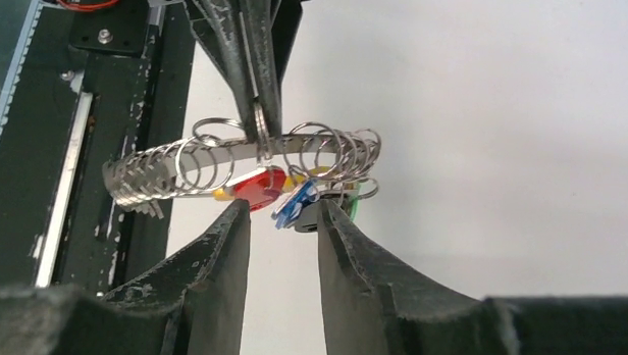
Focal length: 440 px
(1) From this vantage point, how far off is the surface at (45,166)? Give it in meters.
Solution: About 0.370 meters.
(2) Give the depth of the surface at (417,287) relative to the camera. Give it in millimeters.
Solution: About 82 millimeters.
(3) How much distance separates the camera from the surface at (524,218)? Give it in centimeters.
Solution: About 45.6 centimeters.
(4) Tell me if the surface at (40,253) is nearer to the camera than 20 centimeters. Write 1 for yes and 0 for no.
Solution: 0
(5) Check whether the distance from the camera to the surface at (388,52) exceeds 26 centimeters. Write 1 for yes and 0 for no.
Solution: 1
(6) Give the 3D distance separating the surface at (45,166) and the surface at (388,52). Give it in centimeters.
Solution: About 36.7 centimeters.
